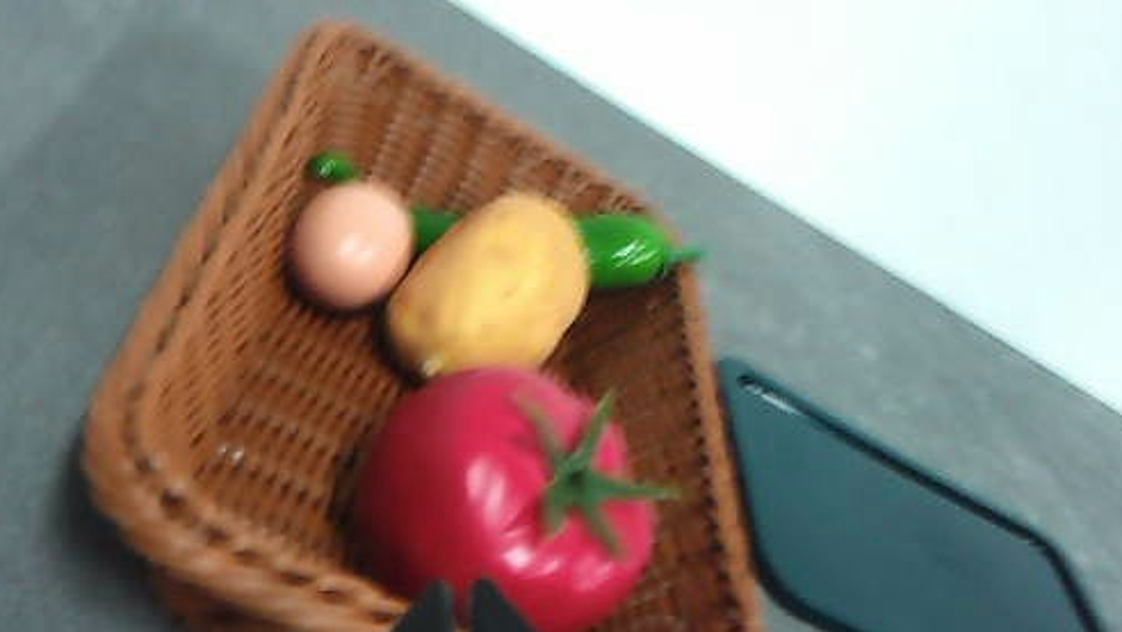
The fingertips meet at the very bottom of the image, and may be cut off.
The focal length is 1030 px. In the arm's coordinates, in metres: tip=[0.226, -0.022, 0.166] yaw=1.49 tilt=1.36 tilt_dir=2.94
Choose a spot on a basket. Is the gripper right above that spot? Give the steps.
Basket: pixel (206, 395)
Where the gripper would land: below the picture
Gap right in the picture ≈ -0.023 m
Gap up in the picture ≈ 0.157 m
Picture right, in the arm's axes = (cos(yaw), sin(yaw)) = (cos(1.49), sin(1.49)) = (0.081, 0.997)
Picture up, in the arm's axes = (-sin(yaw), cos(yaw)) = (-0.997, 0.081)
Move = gap right × picture right + gap up × picture up = -0.023 × (0.081, 0.997) + 0.157 × (-0.997, 0.081) = (-0.158, -0.010) m
New position = tip + move = (0.226, -0.022) + (-0.158, -0.010) = (0.068, -0.032) m
Length of the move = √((-0.158)² + (-0.010)²) = 0.158 m
Lined up (within 0.02 m)? 0.158 ≥ 0.02, so no
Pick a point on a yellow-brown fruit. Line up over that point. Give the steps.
Yellow-brown fruit: pixel (489, 281)
Where the gripper would land: below the picture
Gap right in the picture ≈ 0.048 m
Gap up in the picture ≈ 0.217 m
Picture right, in the arm's axes = (cos(yaw), sin(yaw)) = (cos(1.49), sin(1.49)) = (0.081, 0.997)
Picture up, in the arm's axes = (-sin(yaw), cos(yaw)) = (-0.997, 0.081)
Move = gap right × picture right + gap up × picture up = 0.048 × (0.081, 0.997) + 0.217 × (-0.997, 0.081) = (-0.212, 0.065) m
New position = tip + move = (0.226, -0.022) + (-0.212, 0.065) = (0.014, 0.043) m
Length of the move = √((-0.212)² + 0.065²) = 0.222 m
Lined up before the move (within 0.02 m)? 0.222 ≥ 0.02, so no
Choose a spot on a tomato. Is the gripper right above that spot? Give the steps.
Tomato: pixel (507, 500)
Where the gripper would land: below the picture
Gap right in the picture ≈ 0.053 m
Gap up in the picture ≈ 0.115 m
Picture right, in the arm's axes = (cos(yaw), sin(yaw)) = (cos(1.49), sin(1.49)) = (0.081, 0.997)
Picture up, in the arm's axes = (-sin(yaw), cos(yaw)) = (-0.997, 0.081)
Move = gap right × picture right + gap up × picture up = 0.053 × (0.081, 0.997) + 0.115 × (-0.997, 0.081) = (-0.110, 0.062) m
New position = tip + move = (0.226, -0.022) + (-0.110, 0.062) = (0.116, 0.040) m
Length of the move = √((-0.110)² + 0.062²) = 0.126 m
Lined up (within 0.02 m)? 0.126 ≥ 0.02, so no
